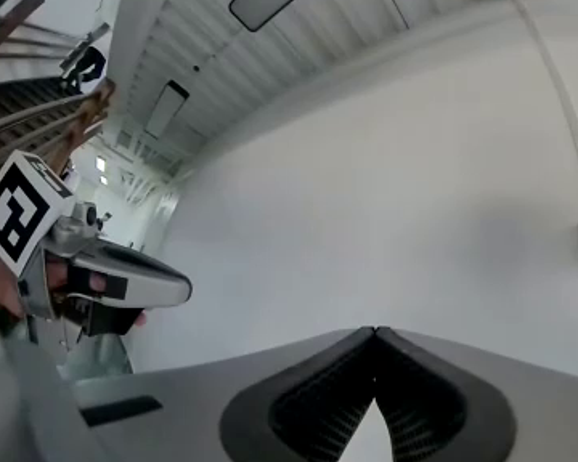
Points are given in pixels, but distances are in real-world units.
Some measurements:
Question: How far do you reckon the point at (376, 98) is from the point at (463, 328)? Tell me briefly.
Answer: Around 89.3cm, point to point.

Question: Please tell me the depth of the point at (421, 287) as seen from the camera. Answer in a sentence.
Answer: I'd estimate 46.2cm.

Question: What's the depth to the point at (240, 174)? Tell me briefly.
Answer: 160.2cm, roughly.

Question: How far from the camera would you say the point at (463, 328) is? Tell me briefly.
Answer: Around 36.3cm.

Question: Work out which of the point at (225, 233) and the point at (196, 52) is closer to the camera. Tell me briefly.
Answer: the point at (225, 233)

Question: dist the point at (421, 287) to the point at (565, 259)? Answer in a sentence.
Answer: That's roughly 30.0cm.

